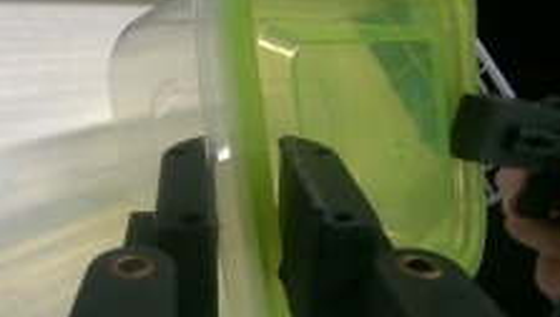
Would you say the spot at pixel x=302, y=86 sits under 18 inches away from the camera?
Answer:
yes
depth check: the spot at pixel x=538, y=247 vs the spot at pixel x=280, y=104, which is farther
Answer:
spot at pixel x=538, y=247
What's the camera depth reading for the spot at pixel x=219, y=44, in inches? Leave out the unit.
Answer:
4.5
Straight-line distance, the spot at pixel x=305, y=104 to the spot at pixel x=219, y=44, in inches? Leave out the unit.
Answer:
3.2
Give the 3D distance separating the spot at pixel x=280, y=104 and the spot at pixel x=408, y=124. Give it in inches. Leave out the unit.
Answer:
2.1
